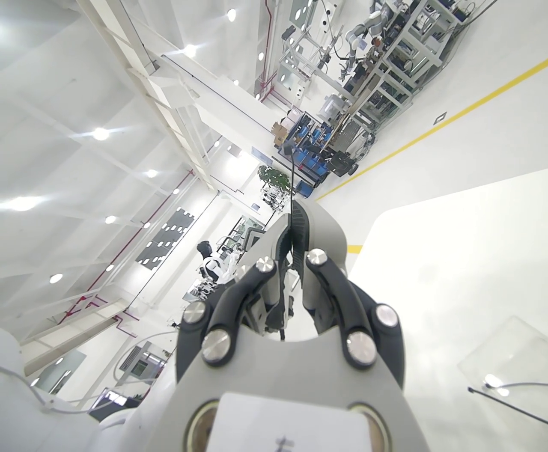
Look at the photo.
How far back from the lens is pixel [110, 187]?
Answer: 4.74 m.
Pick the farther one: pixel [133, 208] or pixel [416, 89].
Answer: Pixel [133, 208].
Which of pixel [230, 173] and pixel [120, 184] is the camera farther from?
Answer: Pixel [230, 173].
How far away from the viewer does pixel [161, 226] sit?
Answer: 6.60 m.
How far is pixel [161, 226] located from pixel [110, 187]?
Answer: 2.18 m.
